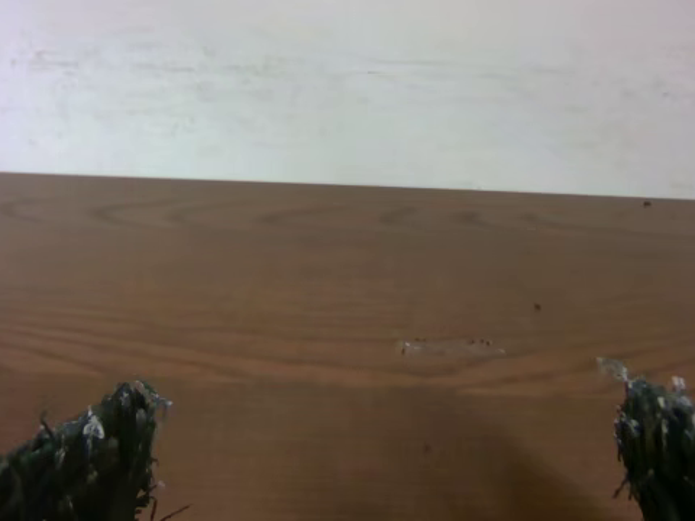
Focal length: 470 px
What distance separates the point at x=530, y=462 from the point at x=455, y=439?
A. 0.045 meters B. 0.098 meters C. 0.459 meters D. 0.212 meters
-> A
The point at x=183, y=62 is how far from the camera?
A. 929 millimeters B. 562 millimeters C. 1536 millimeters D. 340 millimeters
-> B
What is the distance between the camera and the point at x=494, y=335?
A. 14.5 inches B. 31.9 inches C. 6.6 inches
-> A
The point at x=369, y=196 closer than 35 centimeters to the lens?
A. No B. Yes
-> A
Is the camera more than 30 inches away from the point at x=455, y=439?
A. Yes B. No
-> B
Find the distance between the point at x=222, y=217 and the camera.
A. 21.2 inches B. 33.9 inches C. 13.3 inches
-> A
